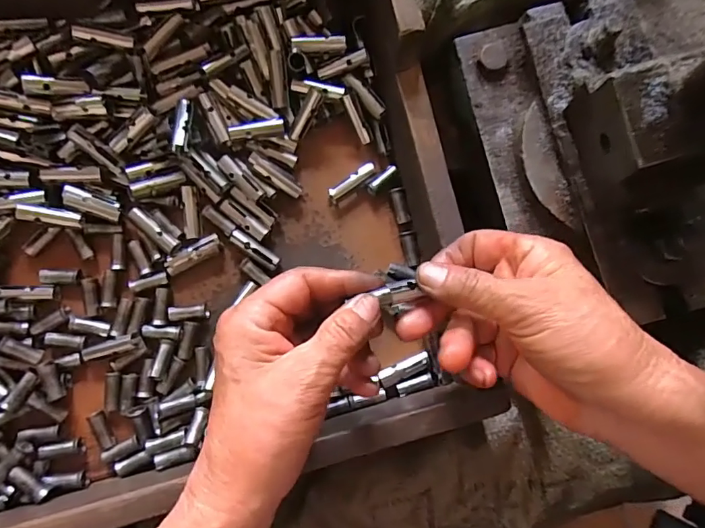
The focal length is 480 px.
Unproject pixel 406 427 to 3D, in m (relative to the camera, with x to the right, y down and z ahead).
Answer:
(0.031, 0.095, 0.279)

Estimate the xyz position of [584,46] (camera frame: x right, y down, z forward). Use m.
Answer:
(0.145, -0.136, 0.300)

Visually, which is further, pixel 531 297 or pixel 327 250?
pixel 327 250

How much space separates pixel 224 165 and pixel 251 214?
0.037 meters

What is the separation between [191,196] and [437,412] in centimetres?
21.4

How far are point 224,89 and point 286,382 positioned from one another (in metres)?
0.214

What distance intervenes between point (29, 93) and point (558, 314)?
0.332 m

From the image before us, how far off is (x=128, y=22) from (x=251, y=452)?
0.278 metres

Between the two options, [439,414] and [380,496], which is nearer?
[439,414]

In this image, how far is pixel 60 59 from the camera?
30.4 centimetres

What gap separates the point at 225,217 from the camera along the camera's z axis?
0.329 m

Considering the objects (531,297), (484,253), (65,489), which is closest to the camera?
(531,297)

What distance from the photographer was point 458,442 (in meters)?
0.328

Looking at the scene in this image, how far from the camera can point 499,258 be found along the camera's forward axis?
0.867 feet

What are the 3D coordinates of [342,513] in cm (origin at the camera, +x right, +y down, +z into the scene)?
(-0.7, 16.8, 32.3)

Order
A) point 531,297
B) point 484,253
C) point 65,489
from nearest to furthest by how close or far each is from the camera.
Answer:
point 531,297 < point 484,253 < point 65,489

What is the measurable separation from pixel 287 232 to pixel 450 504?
0.218 meters

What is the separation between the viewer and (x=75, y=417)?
1.034ft

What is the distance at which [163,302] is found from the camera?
32.1cm

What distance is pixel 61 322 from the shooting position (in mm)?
316

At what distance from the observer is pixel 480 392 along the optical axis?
28.2cm

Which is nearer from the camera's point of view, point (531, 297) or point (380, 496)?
point (531, 297)

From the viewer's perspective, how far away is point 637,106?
24.0 centimetres
